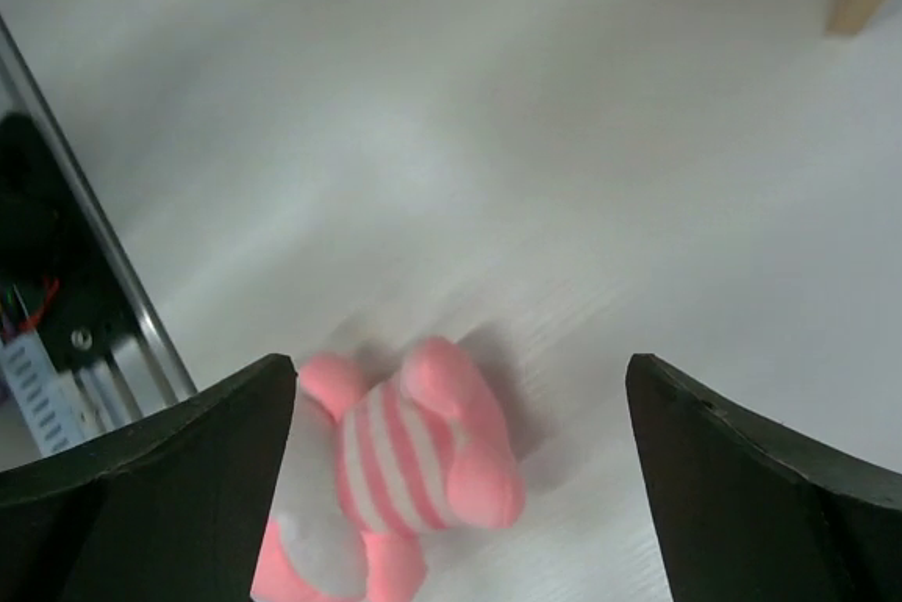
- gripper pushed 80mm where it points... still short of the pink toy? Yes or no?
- No.
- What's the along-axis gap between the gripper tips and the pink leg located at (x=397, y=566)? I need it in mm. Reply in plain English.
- It's 6mm.
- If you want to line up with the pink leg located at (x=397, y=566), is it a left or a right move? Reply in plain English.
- Hmm, left.
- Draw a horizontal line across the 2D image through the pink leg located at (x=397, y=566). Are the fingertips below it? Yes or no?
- No.
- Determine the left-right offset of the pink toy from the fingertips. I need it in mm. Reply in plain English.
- Looks like 30mm left.
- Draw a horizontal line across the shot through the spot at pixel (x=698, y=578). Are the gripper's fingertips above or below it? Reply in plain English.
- In the shot, the gripper's fingertips are above the spot at pixel (x=698, y=578).
